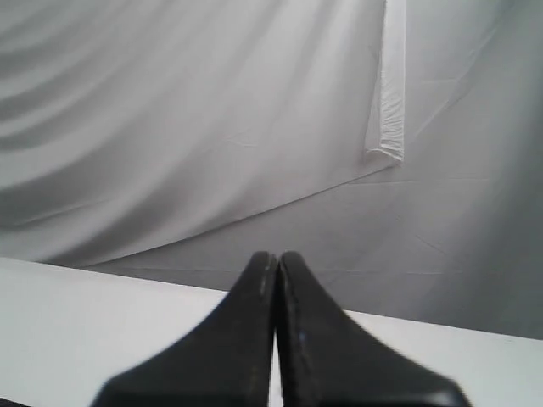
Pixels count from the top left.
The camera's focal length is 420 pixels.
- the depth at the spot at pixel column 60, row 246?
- 1355 mm
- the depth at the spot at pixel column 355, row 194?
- 1087 mm
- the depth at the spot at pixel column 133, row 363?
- 575 mm
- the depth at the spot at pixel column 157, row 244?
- 1280 mm
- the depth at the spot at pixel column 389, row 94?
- 1016 mm
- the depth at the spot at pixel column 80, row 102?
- 1226 mm
